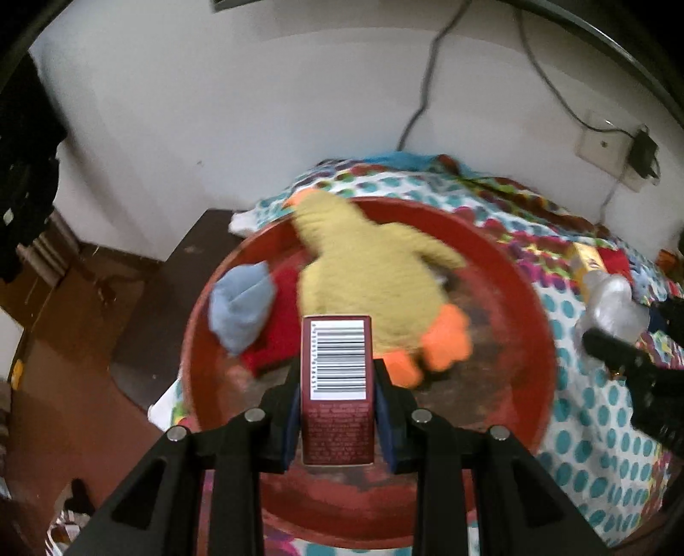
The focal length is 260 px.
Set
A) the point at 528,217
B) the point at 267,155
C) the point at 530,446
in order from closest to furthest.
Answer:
the point at 530,446, the point at 528,217, the point at 267,155

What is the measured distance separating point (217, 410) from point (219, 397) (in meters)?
0.013

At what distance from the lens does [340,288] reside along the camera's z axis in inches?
7.01

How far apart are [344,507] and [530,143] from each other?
494mm

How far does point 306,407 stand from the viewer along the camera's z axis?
0.310ft

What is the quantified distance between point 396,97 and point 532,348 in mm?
365

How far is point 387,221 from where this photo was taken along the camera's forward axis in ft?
0.957

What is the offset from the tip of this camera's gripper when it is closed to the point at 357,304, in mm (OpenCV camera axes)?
(14, -28, 41)

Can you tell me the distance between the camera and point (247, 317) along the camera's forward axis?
0.601ft

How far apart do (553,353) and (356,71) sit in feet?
1.375

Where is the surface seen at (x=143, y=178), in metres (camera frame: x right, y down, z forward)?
(-0.612, -0.364, 0.602)

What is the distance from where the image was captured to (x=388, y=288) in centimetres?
17.0

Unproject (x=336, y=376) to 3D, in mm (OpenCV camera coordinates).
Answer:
(0, 32, 98)

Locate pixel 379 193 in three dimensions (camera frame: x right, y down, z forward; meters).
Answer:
(0.054, -0.127, 0.310)

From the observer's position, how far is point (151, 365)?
0.384 meters

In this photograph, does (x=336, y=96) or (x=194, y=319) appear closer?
(x=194, y=319)

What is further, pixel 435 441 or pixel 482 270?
pixel 482 270

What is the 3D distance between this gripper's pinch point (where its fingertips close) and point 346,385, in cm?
3.4

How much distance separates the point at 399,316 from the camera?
0.549ft

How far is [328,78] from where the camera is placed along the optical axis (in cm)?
29.7

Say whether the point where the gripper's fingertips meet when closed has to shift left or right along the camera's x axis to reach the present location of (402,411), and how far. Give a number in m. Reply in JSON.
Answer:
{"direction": "right", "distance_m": 0.023}

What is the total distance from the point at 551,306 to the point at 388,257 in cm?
21.9

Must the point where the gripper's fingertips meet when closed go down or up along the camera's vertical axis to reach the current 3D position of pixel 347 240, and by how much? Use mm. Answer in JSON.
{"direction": "up", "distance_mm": 74}

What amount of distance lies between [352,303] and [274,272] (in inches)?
5.41

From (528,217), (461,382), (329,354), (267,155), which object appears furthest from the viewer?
(267,155)

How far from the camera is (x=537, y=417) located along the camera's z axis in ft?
0.492

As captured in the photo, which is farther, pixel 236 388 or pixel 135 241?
pixel 135 241
